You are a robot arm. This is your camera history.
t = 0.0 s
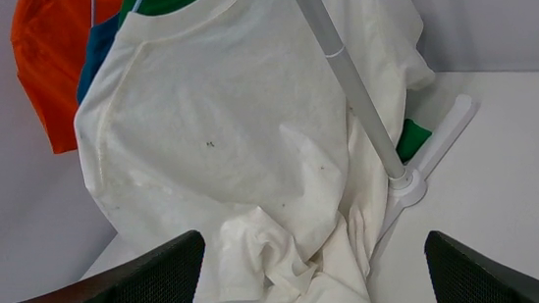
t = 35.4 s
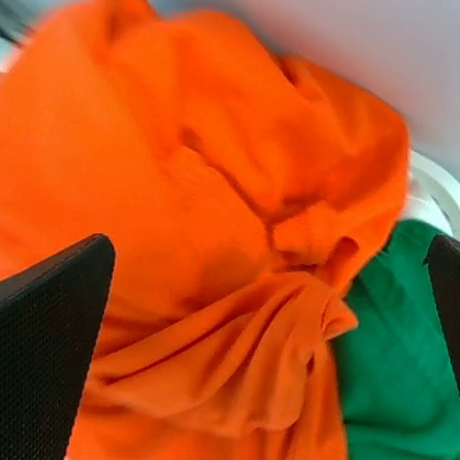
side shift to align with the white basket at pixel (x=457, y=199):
10.9 cm to the right
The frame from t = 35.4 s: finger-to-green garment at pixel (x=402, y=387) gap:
15.0 cm
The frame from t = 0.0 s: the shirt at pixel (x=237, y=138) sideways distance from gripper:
9.3 cm to the left
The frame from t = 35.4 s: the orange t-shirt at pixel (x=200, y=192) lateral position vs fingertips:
3.4 cm to the left
